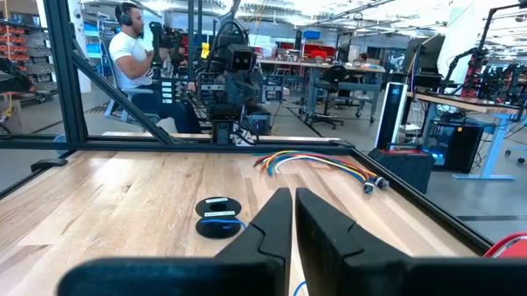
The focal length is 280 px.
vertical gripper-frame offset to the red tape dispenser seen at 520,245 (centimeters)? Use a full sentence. According to the wrist camera, the red tape dispenser seen at 520,245 sits relative to the claw's center line at 12.0cm down.
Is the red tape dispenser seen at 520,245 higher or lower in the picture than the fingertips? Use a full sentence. The red tape dispenser seen at 520,245 is lower in the picture.
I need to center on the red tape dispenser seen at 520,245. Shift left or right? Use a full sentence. The side of the gripper that the red tape dispenser seen at 520,245 is on is the right.
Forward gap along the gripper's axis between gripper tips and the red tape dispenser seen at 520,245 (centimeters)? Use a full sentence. Along the tool axis, the red tape dispenser seen at 520,245 sits beyond the tool tip by 12.4cm.
